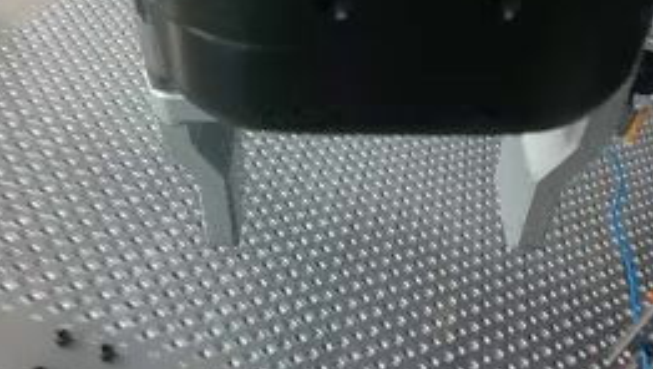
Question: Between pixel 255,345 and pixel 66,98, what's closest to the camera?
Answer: Pixel 255,345.

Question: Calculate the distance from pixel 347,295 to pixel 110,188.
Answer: 208 mm.

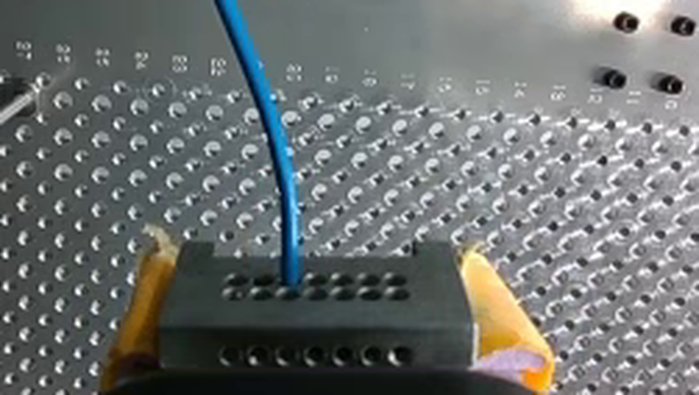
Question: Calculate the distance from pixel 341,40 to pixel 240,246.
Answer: 129 mm.

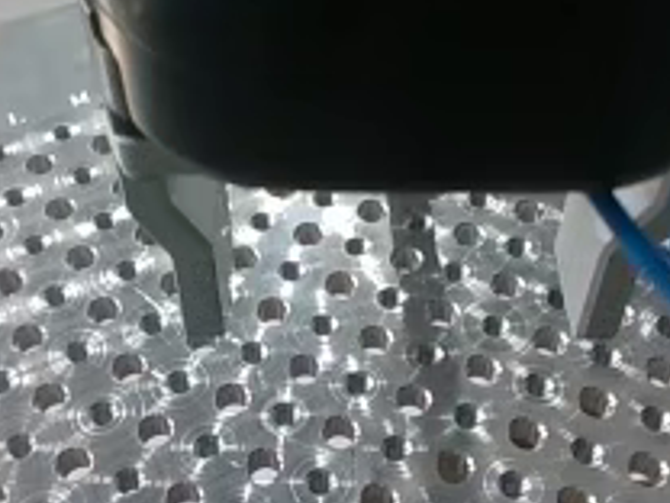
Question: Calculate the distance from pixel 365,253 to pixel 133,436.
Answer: 80 mm.

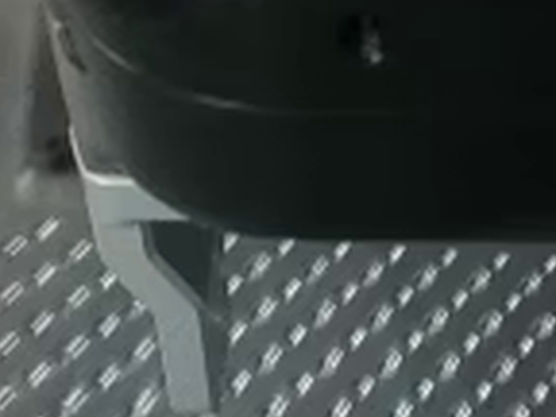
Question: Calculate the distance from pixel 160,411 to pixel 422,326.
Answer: 97 mm.

